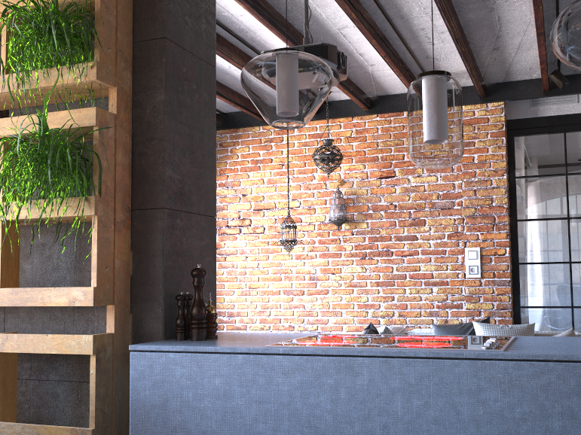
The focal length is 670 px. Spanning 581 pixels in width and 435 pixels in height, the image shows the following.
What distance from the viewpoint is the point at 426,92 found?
2.32 metres

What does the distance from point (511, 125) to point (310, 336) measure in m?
3.92

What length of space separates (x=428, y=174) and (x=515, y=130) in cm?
85

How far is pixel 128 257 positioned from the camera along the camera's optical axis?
2.61m

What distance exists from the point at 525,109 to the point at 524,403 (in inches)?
173

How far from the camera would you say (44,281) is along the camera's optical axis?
2.78 meters

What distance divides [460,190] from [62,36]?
3.99 metres

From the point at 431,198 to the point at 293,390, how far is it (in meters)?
3.97

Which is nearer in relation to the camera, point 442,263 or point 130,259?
point 130,259

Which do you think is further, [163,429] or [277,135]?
[277,135]

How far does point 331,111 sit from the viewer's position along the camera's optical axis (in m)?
6.19

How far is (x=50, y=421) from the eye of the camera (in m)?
2.71

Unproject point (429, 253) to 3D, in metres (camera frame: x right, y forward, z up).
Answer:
(1.21, 5.77, -0.31)

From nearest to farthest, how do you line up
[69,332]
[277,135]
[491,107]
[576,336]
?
1. [69,332]
2. [576,336]
3. [491,107]
4. [277,135]

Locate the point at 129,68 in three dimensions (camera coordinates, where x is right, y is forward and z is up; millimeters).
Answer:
(-630, 2679, 585)

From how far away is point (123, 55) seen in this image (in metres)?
2.65

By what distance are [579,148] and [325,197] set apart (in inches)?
88.9

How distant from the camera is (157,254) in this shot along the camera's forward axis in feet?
8.48

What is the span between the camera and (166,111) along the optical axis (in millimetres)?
2632

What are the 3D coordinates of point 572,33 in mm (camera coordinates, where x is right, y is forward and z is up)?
(912, 2130, 597)

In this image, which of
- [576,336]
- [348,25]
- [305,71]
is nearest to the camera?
[305,71]

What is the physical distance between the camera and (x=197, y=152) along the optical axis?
9.29 feet

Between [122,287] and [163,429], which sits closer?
[163,429]
